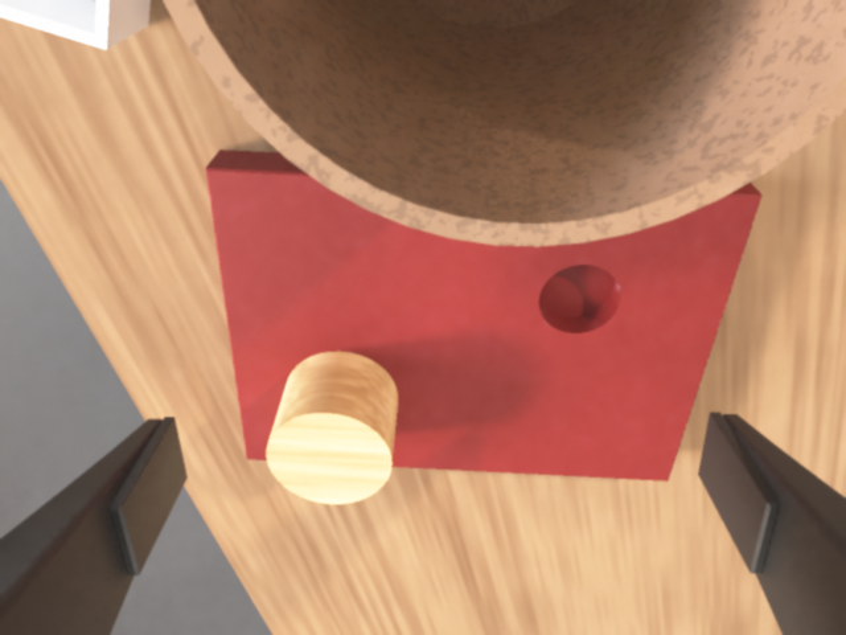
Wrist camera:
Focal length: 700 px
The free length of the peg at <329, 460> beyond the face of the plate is 1 inch.
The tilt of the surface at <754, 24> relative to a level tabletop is 89 degrees.
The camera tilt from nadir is 33 degrees.
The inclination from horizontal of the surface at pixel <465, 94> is 87 degrees.
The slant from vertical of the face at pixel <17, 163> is 90 degrees.
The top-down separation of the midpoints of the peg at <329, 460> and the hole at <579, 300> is 3 inches.
